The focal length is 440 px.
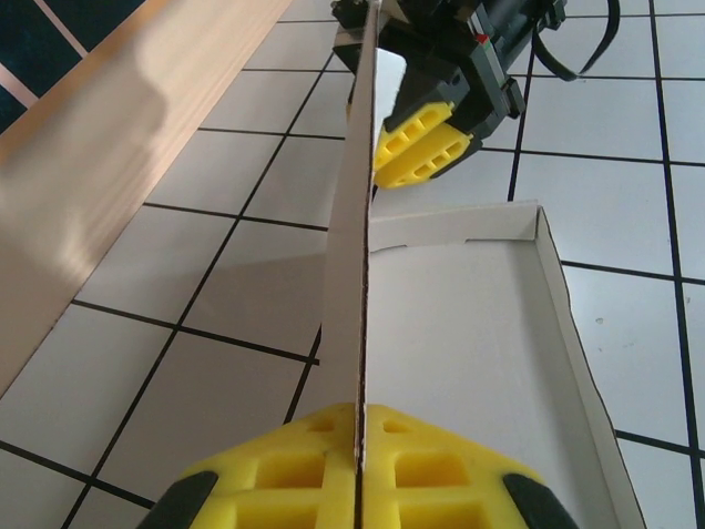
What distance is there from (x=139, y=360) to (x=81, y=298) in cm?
8.4

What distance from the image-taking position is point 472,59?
0.717 ft

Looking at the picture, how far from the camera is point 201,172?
39.0cm

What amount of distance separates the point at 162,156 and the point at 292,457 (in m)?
0.381

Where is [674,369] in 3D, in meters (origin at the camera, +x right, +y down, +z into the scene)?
(0.170, 0.055, 0.229)

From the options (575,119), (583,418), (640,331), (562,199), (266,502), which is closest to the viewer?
(266,502)

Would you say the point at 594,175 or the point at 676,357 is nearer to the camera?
the point at 676,357

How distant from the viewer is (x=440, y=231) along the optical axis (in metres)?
0.292

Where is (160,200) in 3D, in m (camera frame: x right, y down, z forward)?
(-0.166, -0.055, 0.377)

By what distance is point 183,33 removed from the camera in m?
0.393

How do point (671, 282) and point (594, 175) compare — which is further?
point (594, 175)

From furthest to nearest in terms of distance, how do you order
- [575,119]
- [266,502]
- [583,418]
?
1. [575,119]
2. [583,418]
3. [266,502]

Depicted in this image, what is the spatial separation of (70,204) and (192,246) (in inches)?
3.53

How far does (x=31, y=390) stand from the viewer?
288 millimetres

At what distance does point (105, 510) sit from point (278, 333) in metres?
0.134

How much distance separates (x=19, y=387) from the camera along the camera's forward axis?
0.955ft

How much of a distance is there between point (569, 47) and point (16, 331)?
0.506 meters

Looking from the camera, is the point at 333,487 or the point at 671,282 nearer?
the point at 333,487

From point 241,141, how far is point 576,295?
0.308 meters

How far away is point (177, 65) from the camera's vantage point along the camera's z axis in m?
0.393

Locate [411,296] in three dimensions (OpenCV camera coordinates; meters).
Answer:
(0.038, 0.021, 0.281)

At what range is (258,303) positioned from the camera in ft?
0.980

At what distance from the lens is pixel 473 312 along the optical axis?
10.54 inches
